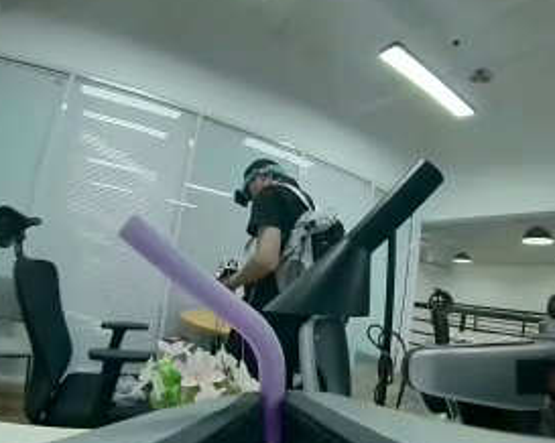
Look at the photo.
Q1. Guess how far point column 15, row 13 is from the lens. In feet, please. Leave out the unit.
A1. 5.9

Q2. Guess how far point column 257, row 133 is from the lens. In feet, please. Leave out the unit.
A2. 9.4

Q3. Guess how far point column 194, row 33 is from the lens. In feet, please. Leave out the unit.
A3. 8.6

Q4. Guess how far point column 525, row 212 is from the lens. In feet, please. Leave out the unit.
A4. 10.0

